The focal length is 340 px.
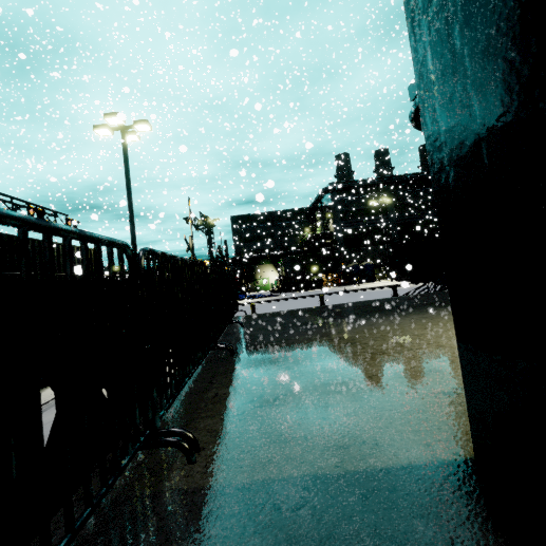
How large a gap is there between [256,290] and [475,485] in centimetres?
6341

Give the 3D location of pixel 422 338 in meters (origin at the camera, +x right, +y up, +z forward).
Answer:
(1.44, -0.62, 3.33)

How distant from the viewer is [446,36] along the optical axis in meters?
1.03

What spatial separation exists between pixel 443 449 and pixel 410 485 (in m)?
0.28

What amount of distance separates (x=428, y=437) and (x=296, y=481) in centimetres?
61

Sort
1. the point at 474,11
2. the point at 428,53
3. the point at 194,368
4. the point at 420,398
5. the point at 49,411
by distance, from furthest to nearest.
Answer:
1. the point at 49,411
2. the point at 194,368
3. the point at 420,398
4. the point at 428,53
5. the point at 474,11

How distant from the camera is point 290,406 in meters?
2.02

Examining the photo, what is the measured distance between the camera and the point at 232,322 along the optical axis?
5.57 metres

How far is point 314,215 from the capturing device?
6477 cm

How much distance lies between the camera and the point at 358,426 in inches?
65.8

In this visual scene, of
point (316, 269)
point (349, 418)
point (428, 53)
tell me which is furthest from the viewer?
point (316, 269)

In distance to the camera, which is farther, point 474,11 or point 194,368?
point 194,368

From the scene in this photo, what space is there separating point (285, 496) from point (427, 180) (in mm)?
53493

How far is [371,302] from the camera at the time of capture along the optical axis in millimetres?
7088

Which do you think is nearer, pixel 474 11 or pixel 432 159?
pixel 474 11

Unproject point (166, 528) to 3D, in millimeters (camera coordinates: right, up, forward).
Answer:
(-342, -814, 1117)

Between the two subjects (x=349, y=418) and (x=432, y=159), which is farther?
(x=349, y=418)

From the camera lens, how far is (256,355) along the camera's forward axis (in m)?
3.45

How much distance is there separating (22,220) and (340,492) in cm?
127

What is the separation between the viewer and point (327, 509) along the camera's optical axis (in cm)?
112

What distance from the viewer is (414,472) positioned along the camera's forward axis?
1265 millimetres

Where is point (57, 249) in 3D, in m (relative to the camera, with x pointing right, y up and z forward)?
(-6.74, 0.74, 10.38)

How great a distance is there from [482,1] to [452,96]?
242mm
